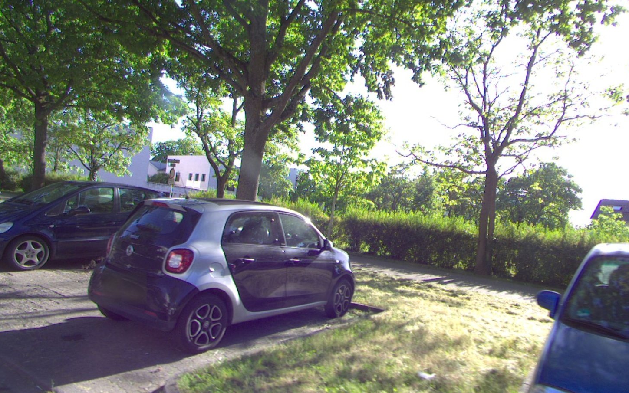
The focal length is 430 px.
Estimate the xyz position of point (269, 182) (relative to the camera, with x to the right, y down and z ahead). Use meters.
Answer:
(-7.01, -2.06, 70.15)

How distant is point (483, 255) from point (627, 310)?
12239 millimetres

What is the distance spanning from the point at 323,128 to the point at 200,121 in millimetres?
10444

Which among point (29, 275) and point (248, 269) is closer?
point (248, 269)

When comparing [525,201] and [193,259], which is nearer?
[193,259]

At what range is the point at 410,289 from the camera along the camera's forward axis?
956cm

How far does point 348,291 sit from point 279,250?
179 cm

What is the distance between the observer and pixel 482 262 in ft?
48.9

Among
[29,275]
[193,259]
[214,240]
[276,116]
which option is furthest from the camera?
[276,116]

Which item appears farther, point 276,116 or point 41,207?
point 276,116

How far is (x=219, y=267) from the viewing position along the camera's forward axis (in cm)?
452

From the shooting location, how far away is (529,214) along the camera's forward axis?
45871 mm

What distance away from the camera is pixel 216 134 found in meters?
22.2

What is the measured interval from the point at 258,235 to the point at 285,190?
63874mm

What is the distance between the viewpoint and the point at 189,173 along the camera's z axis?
79.5m

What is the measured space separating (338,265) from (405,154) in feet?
36.0

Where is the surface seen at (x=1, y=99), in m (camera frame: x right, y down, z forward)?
(-16.36, -4.82, 24.66)

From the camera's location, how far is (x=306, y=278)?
5.67m

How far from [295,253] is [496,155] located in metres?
10.9

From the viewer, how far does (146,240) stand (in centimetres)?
453

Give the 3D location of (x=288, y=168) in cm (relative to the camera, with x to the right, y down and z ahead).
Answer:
(-430, -446, 7382)

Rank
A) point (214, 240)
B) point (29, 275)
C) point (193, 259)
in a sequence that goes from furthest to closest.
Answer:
point (29, 275) → point (214, 240) → point (193, 259)

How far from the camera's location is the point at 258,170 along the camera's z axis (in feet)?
40.2
